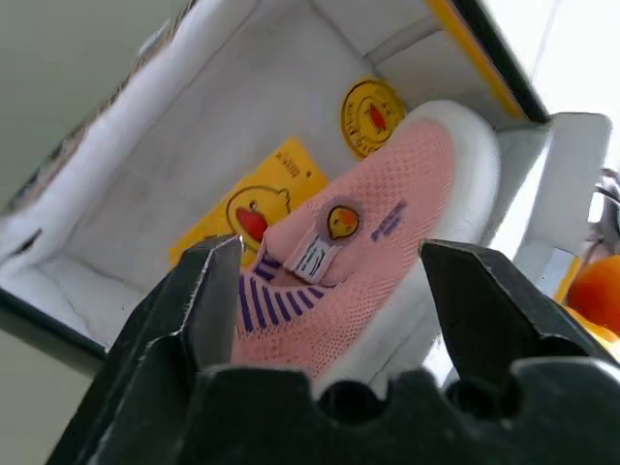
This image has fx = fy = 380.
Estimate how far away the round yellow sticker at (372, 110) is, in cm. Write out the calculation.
Physical span ~ 3.5 cm
Opposite edges: (344, 138), (393, 90)
Span in the image = sqrt((393 - 344)**2 + (138 - 90)**2) = 69 px
Distance from the camera = focal length * physical span / span in the image = 380 * 3.5 / 69 = 19.3 cm
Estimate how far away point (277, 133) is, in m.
0.182
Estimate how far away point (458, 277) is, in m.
0.087
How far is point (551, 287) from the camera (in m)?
0.219
